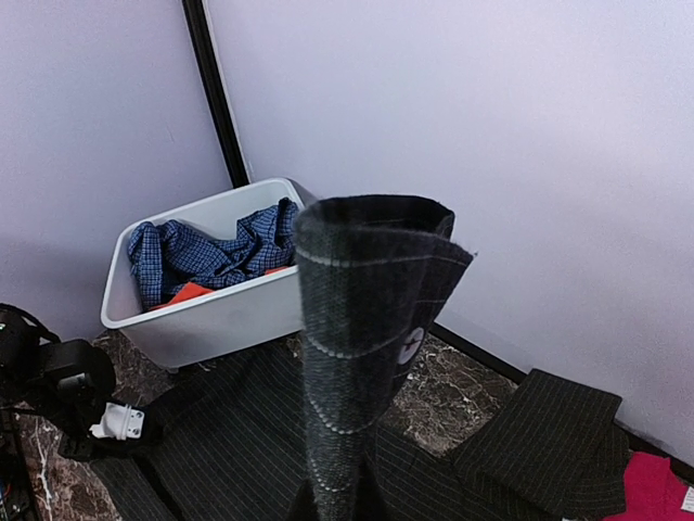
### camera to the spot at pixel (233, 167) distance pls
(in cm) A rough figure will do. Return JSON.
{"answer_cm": 82}

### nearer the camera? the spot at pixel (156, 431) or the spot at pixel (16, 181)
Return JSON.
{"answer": "spot at pixel (156, 431)"}

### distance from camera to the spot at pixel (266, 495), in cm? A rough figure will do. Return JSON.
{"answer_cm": 41}

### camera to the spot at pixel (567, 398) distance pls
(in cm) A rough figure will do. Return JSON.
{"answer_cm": 43}

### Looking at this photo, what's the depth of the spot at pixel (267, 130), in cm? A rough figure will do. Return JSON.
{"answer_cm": 67}

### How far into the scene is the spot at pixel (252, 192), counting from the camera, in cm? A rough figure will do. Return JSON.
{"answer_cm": 69}

